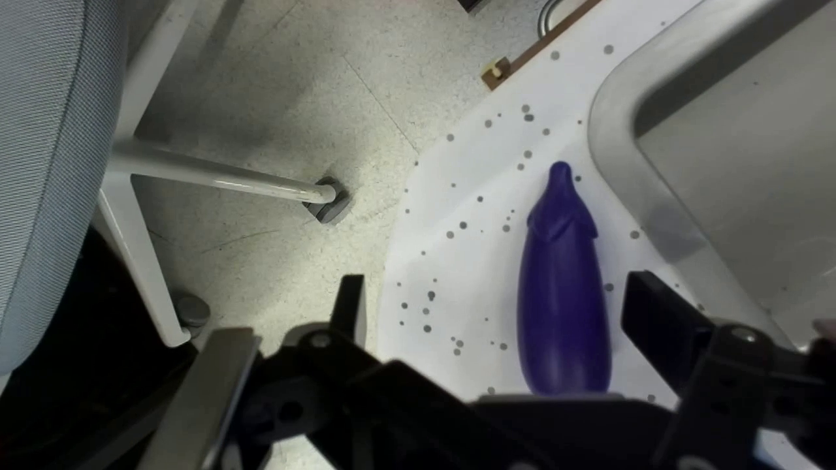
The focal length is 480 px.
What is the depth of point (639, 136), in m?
0.223
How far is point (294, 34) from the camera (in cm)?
75.2
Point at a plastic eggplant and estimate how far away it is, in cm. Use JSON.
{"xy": [565, 307], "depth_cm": 15.1}
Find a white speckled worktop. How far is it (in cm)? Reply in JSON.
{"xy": [457, 273], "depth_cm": 18.6}
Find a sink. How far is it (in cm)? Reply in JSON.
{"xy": [666, 215], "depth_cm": 15.8}
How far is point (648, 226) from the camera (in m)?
0.160
